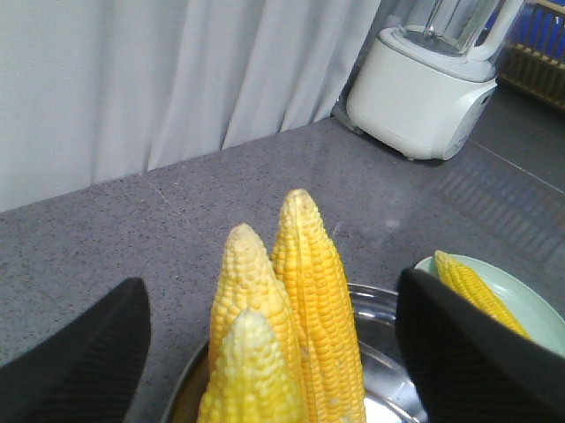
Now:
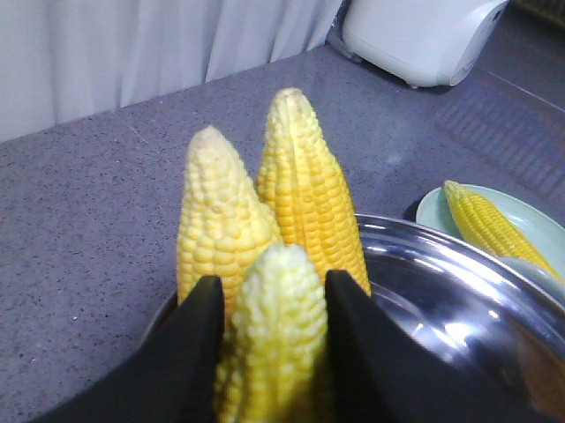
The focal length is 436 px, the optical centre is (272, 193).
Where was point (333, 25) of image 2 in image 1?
[338, 100]
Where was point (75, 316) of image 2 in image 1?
hidden
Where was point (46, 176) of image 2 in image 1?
[81, 232]
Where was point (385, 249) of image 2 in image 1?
[375, 315]
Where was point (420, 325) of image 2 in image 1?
[403, 384]
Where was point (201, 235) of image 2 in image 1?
[231, 304]
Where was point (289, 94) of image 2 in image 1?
[297, 194]
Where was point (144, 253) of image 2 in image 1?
[164, 306]
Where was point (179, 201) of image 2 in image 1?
[196, 259]
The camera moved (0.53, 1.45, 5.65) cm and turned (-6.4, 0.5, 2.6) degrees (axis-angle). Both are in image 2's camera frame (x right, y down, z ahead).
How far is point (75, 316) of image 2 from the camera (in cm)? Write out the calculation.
Match in image 1: hidden, so can't triangulate
Depth ≈ 31.5 cm
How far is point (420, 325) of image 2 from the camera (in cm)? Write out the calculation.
Match in image 1: (403, 384)
Lens distortion: small
Without the rotation = (403, 384) rotated by (6.4, -0.5, -2.6) degrees = (401, 322)
Disparity in x = 401 - 420 = -19 px
Pixels from centre = 401 - 272 = 129 px
Depth = (focal length · move right - pixels from centre · move ahead) / disparity = (436 · 0.53 - 129 · 5.65) / (-19) = (231.08 - 728.85) / (-19) = -497.77 / (-19) = 26.2 cm
